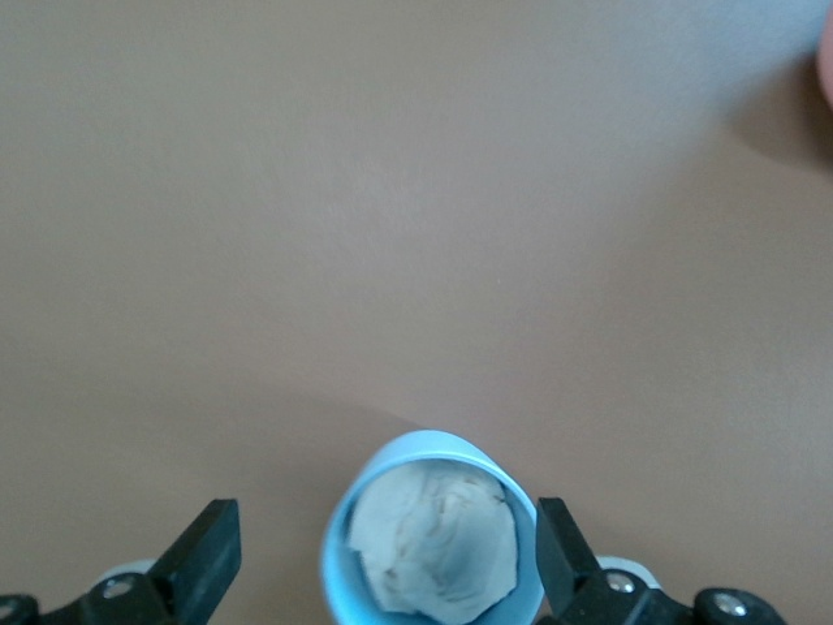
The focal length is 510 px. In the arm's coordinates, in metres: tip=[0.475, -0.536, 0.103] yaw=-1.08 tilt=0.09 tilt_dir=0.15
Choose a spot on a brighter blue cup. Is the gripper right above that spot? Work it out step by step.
Brighter blue cup: pixel (348, 595)
Where the gripper would land: (391, 485)
Gap right in the image ≈ -0.017 m
Gap up in the image ≈ -0.041 m
Image right, in the arm's axes = (cos(yaw), sin(yaw)) = (cos(-1.08), sin(-1.08)) = (0.471, -0.882)
Image up, in the arm's axes = (-sin(yaw), cos(yaw)) = (0.882, 0.471)
Move = gap right × image right + gap up × image up = -0.017 × (0.471, -0.882) + (-0.041) × (0.882, 0.471) = (-0.044, -0.004) m
Target = tip + move = (0.475, -0.536) + (-0.044, -0.004) = (0.431, -0.540) m
Distance to move = √((-0.044)² + (-0.004)²) = 0.044 m
Lined up (within 0.02 m)? 0.044 ≥ 0.02, so no
